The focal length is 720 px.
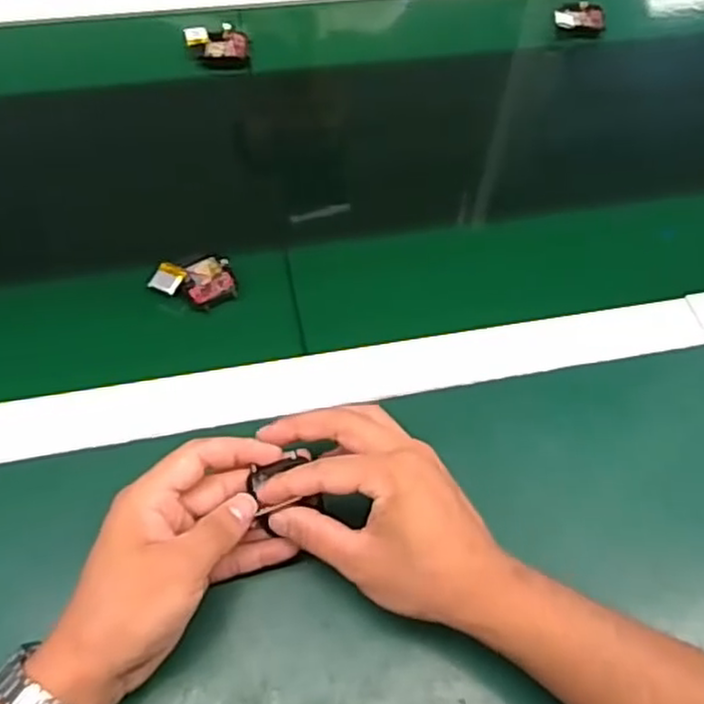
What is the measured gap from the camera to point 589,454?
0.46 metres

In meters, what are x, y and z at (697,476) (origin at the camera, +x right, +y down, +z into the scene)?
(0.222, 0.080, 0.454)

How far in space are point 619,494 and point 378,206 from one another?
75.6 centimetres

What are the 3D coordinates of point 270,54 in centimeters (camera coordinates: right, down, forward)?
(-12.2, -44.5, 108.7)

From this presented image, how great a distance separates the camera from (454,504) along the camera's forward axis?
0.35 metres

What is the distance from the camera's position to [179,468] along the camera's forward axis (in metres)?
0.37

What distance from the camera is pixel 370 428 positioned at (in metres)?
0.38

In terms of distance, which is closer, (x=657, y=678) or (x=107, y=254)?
(x=657, y=678)

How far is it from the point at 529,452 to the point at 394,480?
14.6 cm

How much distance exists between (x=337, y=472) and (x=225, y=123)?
833 mm

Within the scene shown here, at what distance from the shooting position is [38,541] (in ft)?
1.38

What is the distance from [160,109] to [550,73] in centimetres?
54.9

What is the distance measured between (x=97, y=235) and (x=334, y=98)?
403 millimetres

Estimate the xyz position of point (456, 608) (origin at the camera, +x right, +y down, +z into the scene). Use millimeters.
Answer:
(50, 123, 341)

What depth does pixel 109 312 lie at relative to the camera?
1.664 feet

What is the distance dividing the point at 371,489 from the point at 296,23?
919 mm

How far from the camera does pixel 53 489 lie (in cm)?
43.5

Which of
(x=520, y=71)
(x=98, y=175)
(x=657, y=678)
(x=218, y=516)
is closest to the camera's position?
(x=657, y=678)

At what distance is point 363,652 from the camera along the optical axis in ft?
1.28

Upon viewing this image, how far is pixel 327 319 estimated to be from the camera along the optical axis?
34.52 inches

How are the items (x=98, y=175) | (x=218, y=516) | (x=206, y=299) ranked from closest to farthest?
(x=218, y=516), (x=206, y=299), (x=98, y=175)

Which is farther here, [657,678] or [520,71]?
[520,71]

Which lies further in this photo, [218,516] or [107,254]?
[107,254]
